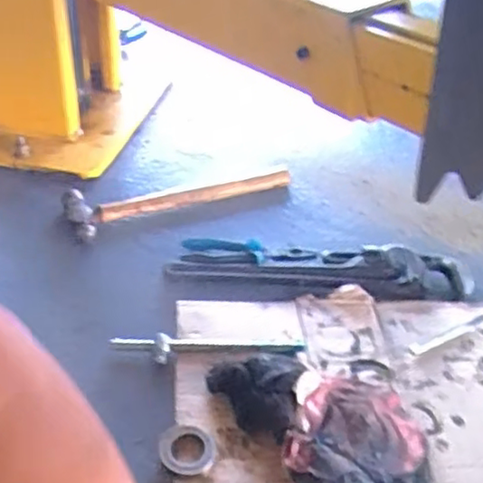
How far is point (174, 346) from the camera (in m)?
0.828
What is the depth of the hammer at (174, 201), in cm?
110.4
